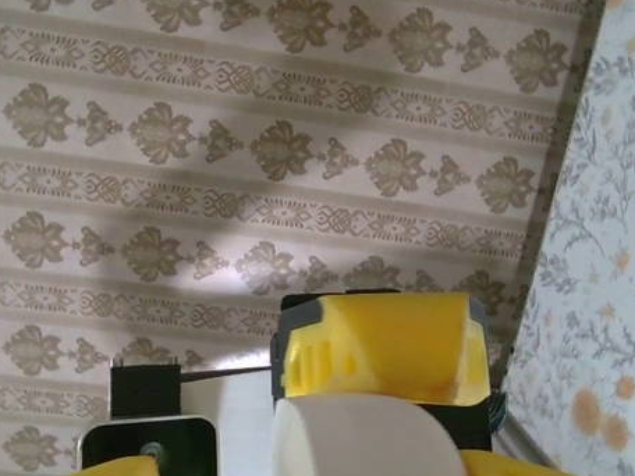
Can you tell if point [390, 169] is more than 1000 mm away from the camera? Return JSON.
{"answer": false}
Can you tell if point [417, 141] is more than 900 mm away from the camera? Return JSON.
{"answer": false}
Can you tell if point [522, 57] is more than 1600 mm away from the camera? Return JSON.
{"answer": false}
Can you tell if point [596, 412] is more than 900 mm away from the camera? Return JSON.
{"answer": false}
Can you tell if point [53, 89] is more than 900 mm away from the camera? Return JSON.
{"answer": false}
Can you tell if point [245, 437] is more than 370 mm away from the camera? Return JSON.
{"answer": false}
